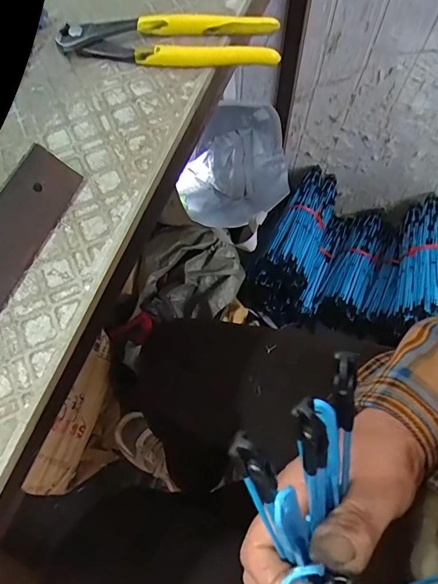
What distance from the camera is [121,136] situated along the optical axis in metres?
0.292

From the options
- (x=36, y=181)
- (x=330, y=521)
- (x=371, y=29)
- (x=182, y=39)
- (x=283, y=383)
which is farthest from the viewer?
(x=371, y=29)

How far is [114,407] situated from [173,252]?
1.232 ft

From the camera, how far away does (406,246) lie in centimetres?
93.8

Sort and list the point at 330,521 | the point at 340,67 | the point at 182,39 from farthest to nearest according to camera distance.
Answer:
the point at 340,67 > the point at 182,39 > the point at 330,521

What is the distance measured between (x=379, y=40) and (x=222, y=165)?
1.506ft

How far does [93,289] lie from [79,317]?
0.060 feet

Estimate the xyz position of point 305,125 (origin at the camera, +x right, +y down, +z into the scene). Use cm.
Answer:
(19.4, -37.3, 92.7)

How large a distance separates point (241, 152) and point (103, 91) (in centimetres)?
74.1

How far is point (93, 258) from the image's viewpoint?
254mm

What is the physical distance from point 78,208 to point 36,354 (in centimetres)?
9.8

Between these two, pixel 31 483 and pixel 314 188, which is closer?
pixel 31 483

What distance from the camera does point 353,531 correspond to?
0.550ft

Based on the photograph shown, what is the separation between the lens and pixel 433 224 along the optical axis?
910mm

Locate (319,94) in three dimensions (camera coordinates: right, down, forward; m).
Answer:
(0.204, -0.400, 0.837)

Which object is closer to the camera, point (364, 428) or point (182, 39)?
point (364, 428)

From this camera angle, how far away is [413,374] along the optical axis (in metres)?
0.246

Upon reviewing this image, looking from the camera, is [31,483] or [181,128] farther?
[31,483]

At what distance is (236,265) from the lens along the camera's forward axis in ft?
2.946

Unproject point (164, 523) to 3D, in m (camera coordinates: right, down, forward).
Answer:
(-0.052, 0.222, 0.397)

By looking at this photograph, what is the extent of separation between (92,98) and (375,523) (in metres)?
0.316

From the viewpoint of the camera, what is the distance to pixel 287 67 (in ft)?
2.614

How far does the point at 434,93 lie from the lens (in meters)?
0.755
